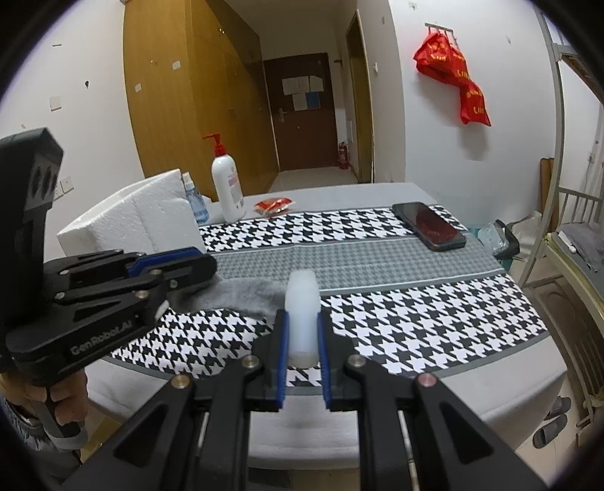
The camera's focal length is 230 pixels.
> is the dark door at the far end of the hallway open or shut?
the door at the far end is shut.
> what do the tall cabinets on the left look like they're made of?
wood, or wood-look panels
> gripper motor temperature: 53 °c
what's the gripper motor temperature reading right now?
53 °c
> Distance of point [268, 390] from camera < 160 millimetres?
yes
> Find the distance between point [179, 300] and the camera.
~149 millimetres
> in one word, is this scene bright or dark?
bright
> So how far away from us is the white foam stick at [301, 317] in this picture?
~129 millimetres
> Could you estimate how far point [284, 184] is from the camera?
~3224 millimetres
